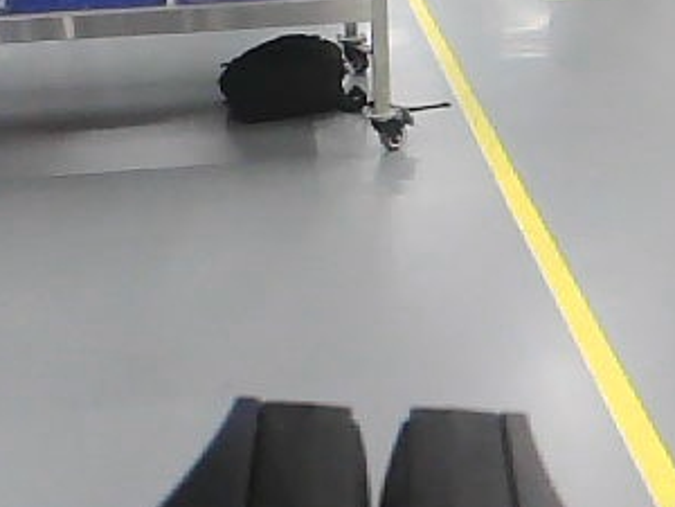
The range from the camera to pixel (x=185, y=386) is 177.0 cm.
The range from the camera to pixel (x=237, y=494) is 10.0 cm.
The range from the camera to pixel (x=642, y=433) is 161.9 cm.
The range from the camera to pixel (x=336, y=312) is 196.6 cm.
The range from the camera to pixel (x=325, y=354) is 184.0 cm.
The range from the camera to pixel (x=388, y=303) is 199.4 cm.
